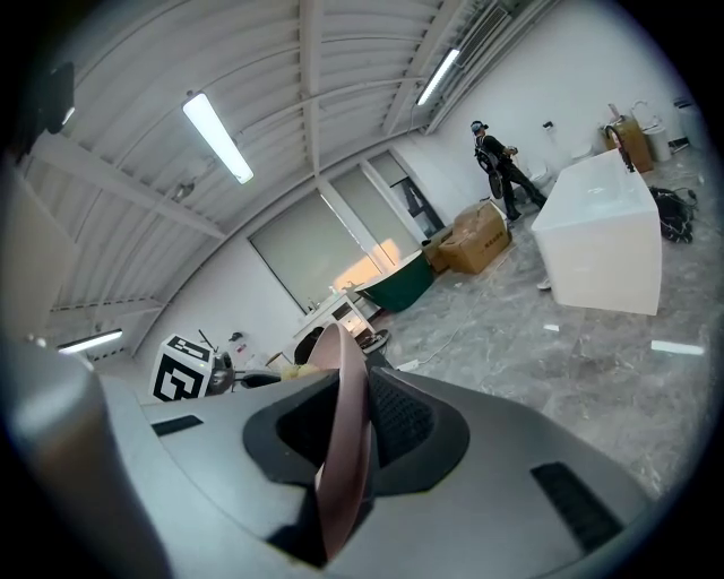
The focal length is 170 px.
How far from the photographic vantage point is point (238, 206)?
7.465 ft

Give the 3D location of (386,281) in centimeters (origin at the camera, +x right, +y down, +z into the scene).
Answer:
(33.7, -6.9, 236.3)

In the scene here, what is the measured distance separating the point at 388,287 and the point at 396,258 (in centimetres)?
103.3

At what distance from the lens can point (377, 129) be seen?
2774mm

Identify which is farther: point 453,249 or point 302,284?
point 302,284

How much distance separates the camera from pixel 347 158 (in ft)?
9.70

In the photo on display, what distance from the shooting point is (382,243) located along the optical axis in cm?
317.8

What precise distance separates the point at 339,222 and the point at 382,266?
1143mm

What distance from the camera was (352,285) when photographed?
3072 mm

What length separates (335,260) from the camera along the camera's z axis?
9.926 feet

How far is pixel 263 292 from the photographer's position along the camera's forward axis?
270.8cm

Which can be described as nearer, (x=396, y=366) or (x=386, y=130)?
(x=396, y=366)

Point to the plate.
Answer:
[345, 452]

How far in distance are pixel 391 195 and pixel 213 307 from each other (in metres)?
3.94

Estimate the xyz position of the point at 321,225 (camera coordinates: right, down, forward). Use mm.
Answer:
(-734, -1104, 2990)

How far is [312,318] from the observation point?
2.44m

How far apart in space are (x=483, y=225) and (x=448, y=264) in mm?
796

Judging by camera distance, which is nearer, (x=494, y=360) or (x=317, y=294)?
(x=494, y=360)
